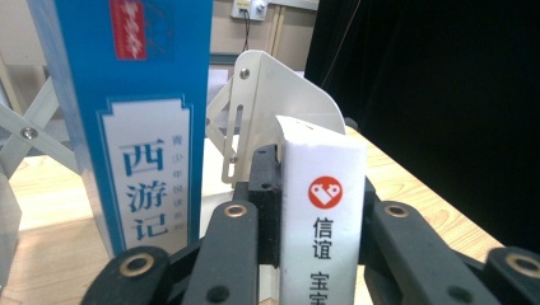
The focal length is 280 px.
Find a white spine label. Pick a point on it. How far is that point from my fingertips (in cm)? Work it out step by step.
Where the fingertips would meet: at (296, 168), depth: about 11.2 cm
White spine label: at (136, 115), depth: about 6.4 cm
Ahead = object depth - fingertip depth = 6.4 - 11.2 = -4.8 cm
Right of the fingertips: about -4.1 cm
Down from the fingertips: about -1.5 cm
Total distance = sqrt(ahead^2 + right^2 + down^2) = sqrt((-4.8)^2 + (-4.1)^2 + (-1.5)^2) = 6.5 cm
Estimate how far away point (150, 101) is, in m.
0.063
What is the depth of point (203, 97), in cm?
6.9
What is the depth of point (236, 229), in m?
0.065
